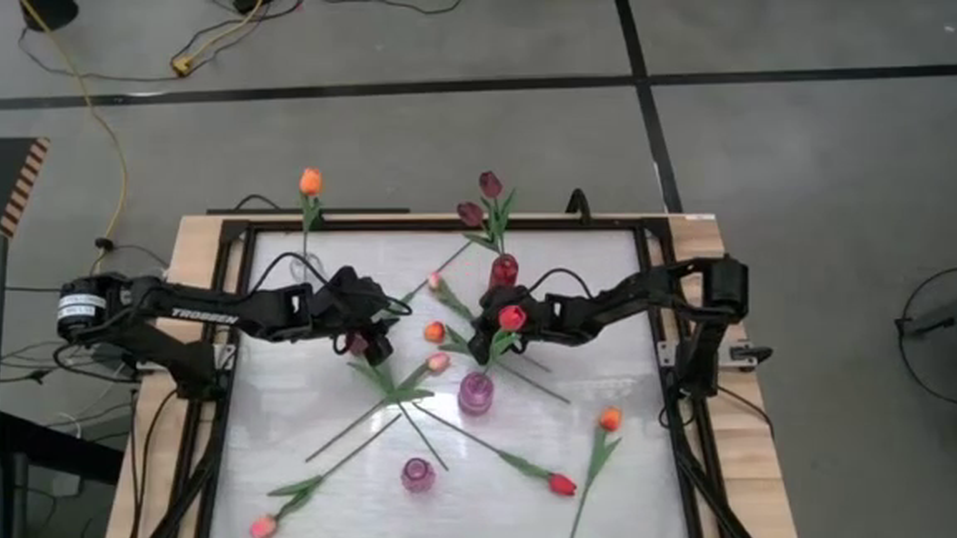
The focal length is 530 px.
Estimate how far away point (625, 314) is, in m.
0.80
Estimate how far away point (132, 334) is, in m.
0.76
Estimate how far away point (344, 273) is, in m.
0.95
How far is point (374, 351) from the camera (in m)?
0.91
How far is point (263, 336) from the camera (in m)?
0.81
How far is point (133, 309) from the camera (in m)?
0.68
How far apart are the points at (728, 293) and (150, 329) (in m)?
0.82
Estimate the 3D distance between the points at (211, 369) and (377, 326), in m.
0.30
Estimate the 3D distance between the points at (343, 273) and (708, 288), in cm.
58.6
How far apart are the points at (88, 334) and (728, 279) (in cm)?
82.8
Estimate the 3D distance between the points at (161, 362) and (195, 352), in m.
0.06
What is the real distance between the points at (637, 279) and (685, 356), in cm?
23.1
